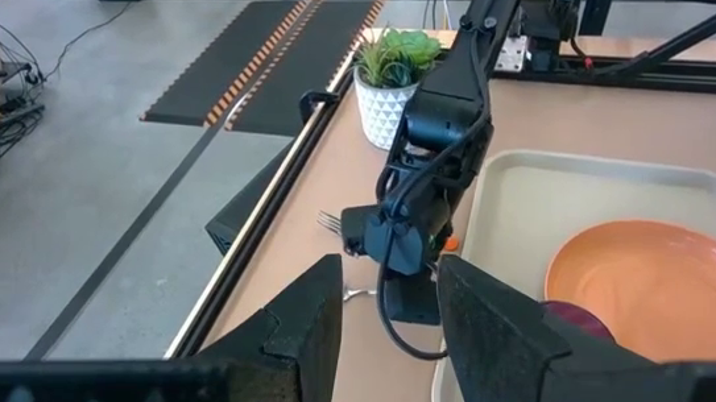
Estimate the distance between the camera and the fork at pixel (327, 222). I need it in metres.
0.7

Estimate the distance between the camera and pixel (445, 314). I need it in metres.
0.1

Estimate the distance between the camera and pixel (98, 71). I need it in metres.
3.1

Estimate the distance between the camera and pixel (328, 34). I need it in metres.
3.0

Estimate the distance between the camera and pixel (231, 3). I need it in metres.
3.5

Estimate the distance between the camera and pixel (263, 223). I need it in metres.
0.7

